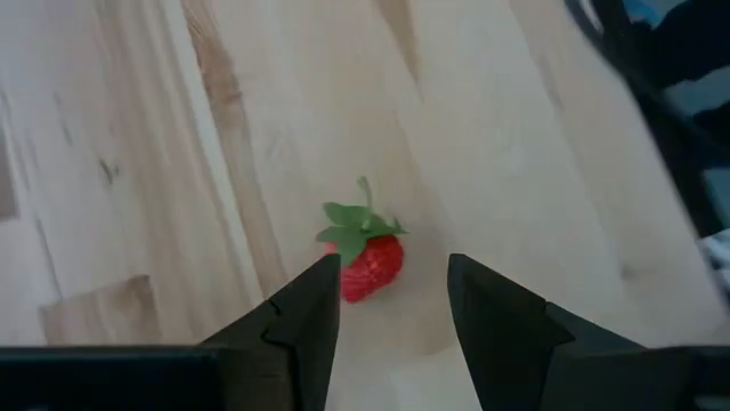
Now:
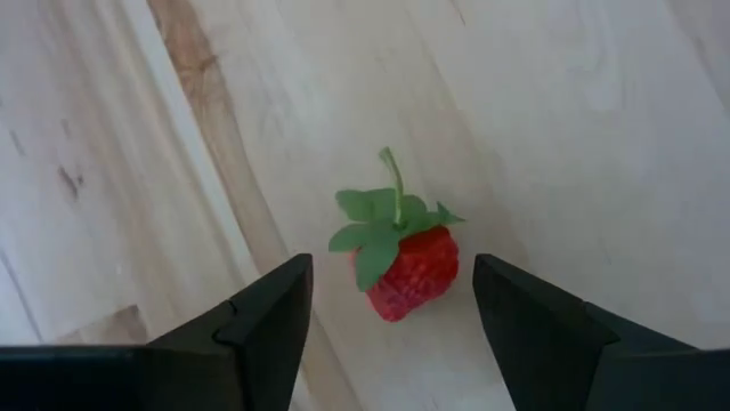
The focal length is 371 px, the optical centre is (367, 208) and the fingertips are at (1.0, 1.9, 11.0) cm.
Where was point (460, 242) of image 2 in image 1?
[405, 248]
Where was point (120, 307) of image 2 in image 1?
[133, 275]
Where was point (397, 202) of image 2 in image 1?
[366, 215]
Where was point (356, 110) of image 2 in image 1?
[340, 147]
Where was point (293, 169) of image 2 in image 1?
[289, 183]
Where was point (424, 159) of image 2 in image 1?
[386, 187]
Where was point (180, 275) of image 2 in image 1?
[189, 255]
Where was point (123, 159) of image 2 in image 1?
[155, 159]
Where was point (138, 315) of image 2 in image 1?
[149, 283]
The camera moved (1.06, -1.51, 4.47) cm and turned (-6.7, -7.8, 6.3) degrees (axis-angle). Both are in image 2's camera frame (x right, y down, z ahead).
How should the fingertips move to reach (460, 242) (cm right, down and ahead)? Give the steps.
In image 1: (405, 248)
Lens distortion: small
Without the rotation = (405, 248) rotated by (6.7, 7.8, -6.3) degrees = (459, 198)
Disparity in y = 198 - 242 = -44 px
Pixels from centre = 198 - 208 = -10 px
Depth = (focal length × move down - pixels from centre × move ahead) / disparity = (371 × (-1.51) - (-10) × 4.47) / (-44) = (-560.21 - (-44.7)) / (-44) = -515.51 / (-44) = 11.7 cm
Right of the camera = (x - centre x) × depth / focal length = (460 - 367) × 11.7 / 371 = 2.9 cm
Down from the camera = (y - centre y) × depth / focal length = (242 - 208) × 11.7 / 371 = 1.1 cm
Offset = (right, down, depth) - fingertips = (2.9, 1.1, 11.7) - (1.0, 1.9, 11.0) = (1.9, -0.8, 0.7) cm
If I closed now, would that point be between the fingertips? maybe
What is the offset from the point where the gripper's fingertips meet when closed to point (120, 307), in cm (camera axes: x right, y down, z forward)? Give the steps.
In image 1: (133, 275)
Lens distortion: small
Without the rotation = (133, 275) rotated by (6.7, 7.8, -6.3) degrees = (207, 248)
Disparity in x = 207 - 120 = 87 px
Pixels from centre = 207 - 367 = -160 px
Depth = (focal length × move right - pixels from centre × move ahead) / disparity = (371 × 1.06 - (-160) × 4.47) / 87 = (393.26 - (-715.2)) / 87 = 1108.46 / 87 = 12.7 cm
Right of the camera ≈ -8.6 cm
Down from the camera ≈ 3.5 cm
Offset = (right, down, depth) - fingertips = (-8.6, 3.5, 12.7) - (1.0, 1.9, 11.0) = (-9.6, 1.6, 1.7) cm
If I closed now, would that point be between the fingertips? no
